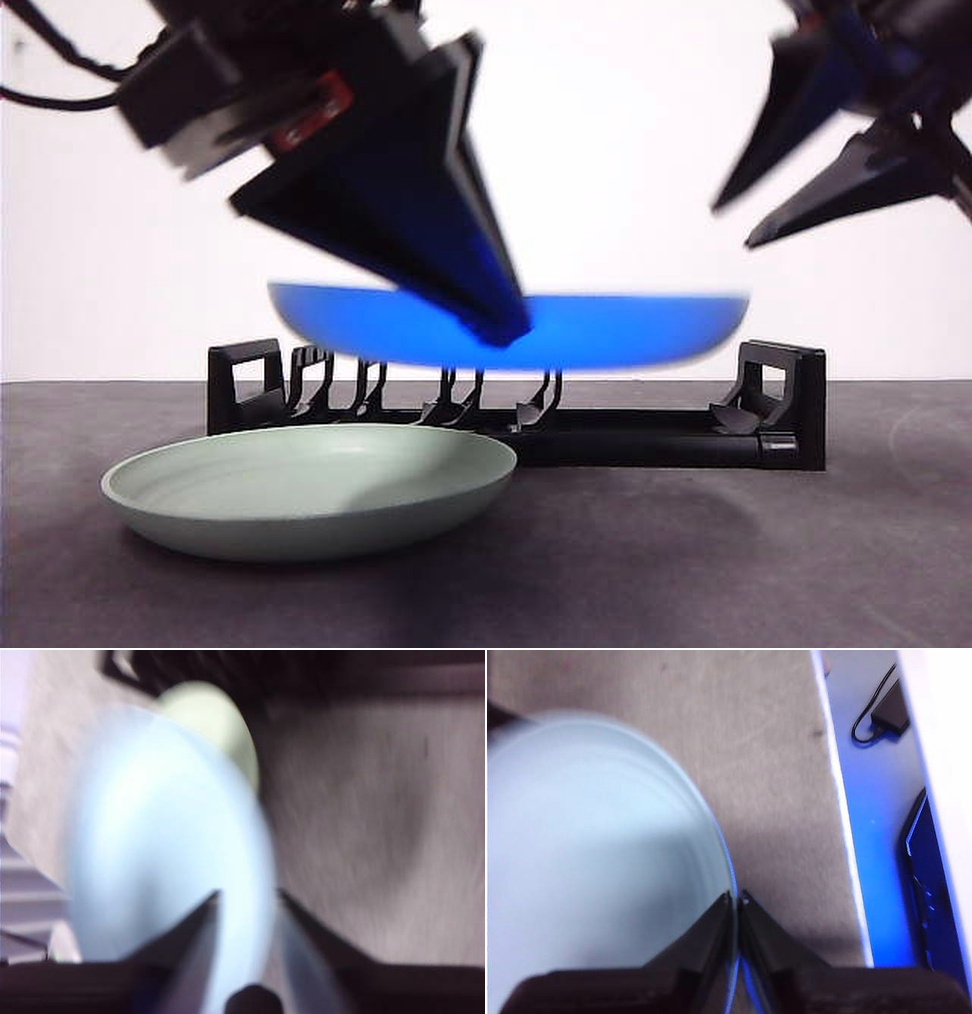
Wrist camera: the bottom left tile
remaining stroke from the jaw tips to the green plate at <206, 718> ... 0.218m
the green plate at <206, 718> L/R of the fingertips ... left
